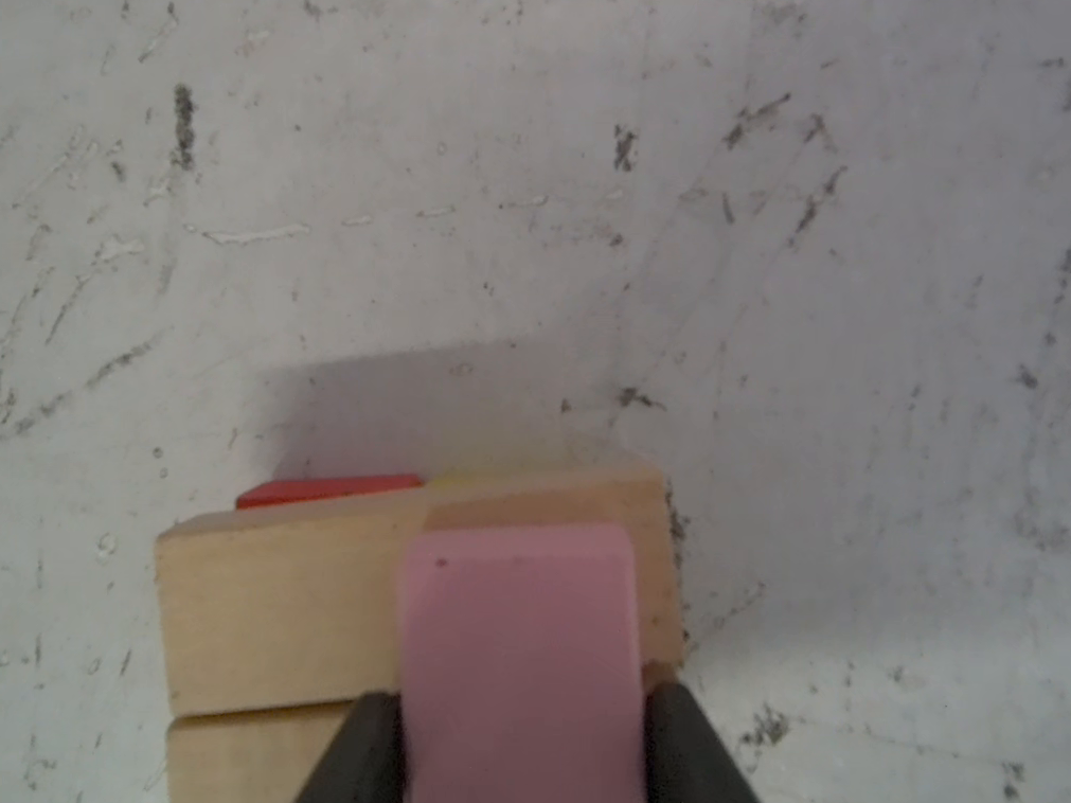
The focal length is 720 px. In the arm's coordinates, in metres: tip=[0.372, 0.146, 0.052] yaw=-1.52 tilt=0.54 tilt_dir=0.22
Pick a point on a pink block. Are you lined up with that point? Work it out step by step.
Pink block: pixel (517, 603)
Spot straight below the gripper: (508, 724)
Error right in the image ≈ 0.003 m
Error up in the image ≈ 0.017 m
Image right, in the arm's axes = (cos(yaw), sin(yaw)) = (cos(-1.52), sin(-1.52)) = (0.051, -0.999)
Image up, in the arm's axes = (-sin(yaw), cos(yaw)) = (0.999, 0.051)
Move = error right · image right + error up · image up = 0.003 · (0.051, -0.999) + 0.017 · (0.999, 0.051) = (0.017, -0.002) m
Goal = tip + move = (0.372, 0.146) + (0.017, -0.002) = (0.389, 0.144) m
Distance to move = √(0.017² + (-0.002)²) = 0.017 m
Lined up (within 0.02 m)? 0.017 < 0.02, so yes
